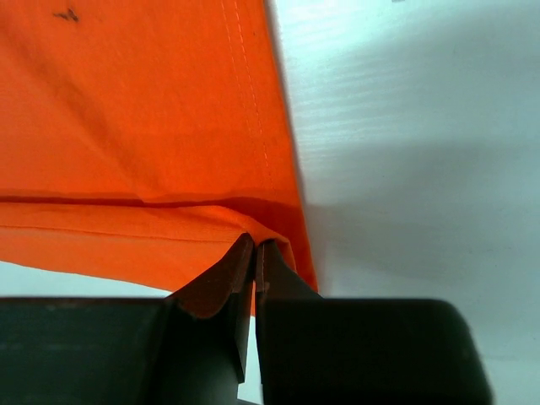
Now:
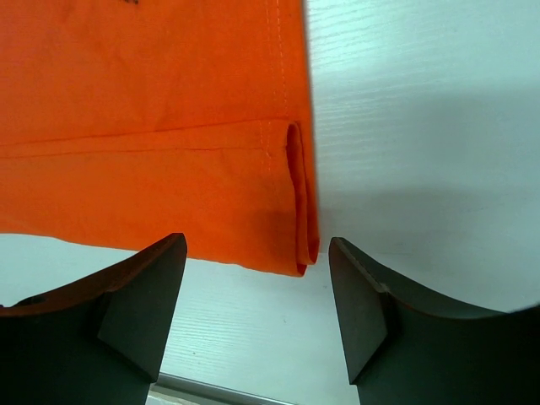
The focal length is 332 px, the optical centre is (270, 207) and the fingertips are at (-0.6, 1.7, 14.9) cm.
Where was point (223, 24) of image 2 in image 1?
[179, 44]
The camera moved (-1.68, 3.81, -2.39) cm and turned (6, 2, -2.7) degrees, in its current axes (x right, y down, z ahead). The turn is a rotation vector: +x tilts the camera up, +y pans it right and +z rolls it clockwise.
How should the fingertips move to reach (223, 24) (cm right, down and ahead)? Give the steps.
Same point in image 1: (179, 44)
Lens distortion: small
Without the rotation = (179, 44) rotated by (-6, -2, 2.7) degrees = (178, 80)
Shift in y = 80 - 24 = 56 px
Pixels from centre = 80 - 207 = -127 px
Depth = (focal length × move down - pixels from centre × move ahead) / shift = (332 × 3.81 - (-127) × (-2.39)) / 56 = (1264.92 - 303.53) / 56 = 961.39 / 56 = 17.2 cm
Right of the camera = (x - centre x) × depth / focal length = (223 - 270) × 17.2 / 332 = -2.4 cm
Down from the camera = (y - centre y) × depth / focal length = (24 - 207) × 17.2 / 332 = -9.5 cm
From the fingertips = (right, down, depth) - fingertips = (-2.4, -9.5, 17.2) - (-0.6, 1.7, 14.9) = (-1.8, -11.2, 2.3) cm
Between the fingers? no
